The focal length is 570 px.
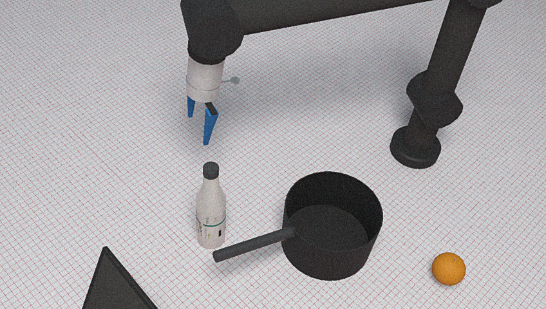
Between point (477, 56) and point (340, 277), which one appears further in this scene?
point (477, 56)

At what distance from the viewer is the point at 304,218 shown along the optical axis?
127.0cm

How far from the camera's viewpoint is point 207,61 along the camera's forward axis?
39.73 inches

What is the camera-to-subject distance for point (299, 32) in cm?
172.7

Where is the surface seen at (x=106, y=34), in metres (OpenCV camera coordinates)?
(-0.478, -0.345, 1.648)

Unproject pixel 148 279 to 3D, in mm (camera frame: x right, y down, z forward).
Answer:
(-249, 250, 1146)

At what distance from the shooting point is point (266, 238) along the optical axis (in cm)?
108.4

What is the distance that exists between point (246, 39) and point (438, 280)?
2.917ft

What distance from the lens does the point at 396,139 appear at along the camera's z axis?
1.41 metres

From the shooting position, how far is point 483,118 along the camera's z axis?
1538mm

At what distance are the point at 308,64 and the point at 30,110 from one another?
74.8 centimetres

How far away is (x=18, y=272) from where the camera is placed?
113.3 cm

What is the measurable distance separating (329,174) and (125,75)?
65.6cm

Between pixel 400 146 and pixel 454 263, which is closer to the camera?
pixel 454 263

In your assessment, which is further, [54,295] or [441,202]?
[441,202]

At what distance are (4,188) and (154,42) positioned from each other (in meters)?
0.60

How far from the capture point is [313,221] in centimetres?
126.7
